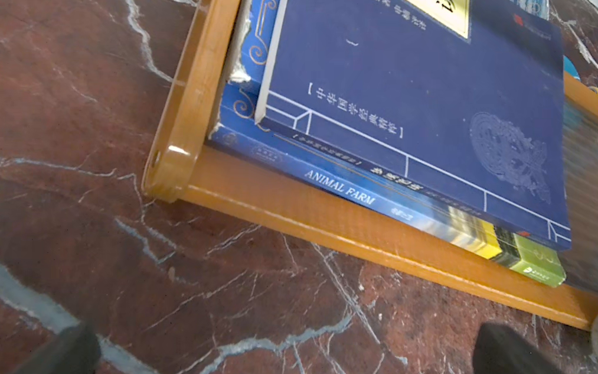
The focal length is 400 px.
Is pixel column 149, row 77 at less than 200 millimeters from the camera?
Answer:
yep
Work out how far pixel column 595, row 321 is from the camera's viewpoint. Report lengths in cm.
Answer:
25.1 centimeters
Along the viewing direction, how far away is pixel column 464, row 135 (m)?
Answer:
0.189 meters
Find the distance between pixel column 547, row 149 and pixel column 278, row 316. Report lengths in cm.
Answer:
16.8 centimeters
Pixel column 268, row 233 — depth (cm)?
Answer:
17.9 centimeters
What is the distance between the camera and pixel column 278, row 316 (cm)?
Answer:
17.4 centimeters
